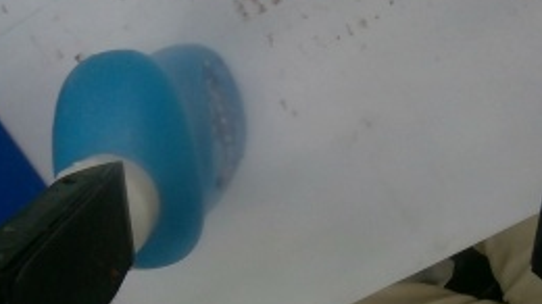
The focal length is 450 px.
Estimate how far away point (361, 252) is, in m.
0.34
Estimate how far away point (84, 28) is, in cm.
30.2
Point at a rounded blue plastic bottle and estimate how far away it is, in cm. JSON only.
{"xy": [149, 109], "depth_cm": 15.6}
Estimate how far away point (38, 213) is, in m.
0.08
